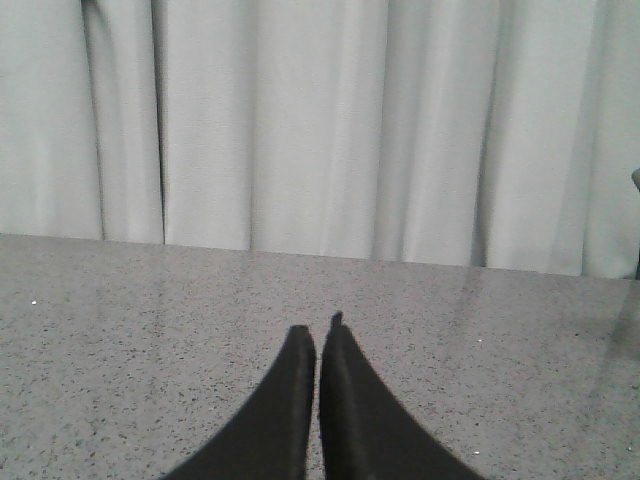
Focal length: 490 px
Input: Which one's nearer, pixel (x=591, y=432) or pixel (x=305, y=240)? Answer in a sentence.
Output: Pretty sure it's pixel (x=591, y=432).
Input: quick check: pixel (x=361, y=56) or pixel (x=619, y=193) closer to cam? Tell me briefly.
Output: Pixel (x=361, y=56).
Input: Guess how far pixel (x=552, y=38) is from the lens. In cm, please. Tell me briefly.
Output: Estimated at 58.4 cm.
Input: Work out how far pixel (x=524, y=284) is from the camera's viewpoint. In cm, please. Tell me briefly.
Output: 61.4 cm.
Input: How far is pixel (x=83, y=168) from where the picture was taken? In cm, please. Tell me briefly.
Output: Roughly 59.9 cm.
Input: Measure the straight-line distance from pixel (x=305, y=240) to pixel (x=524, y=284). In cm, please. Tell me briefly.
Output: Approximately 28.0 cm.
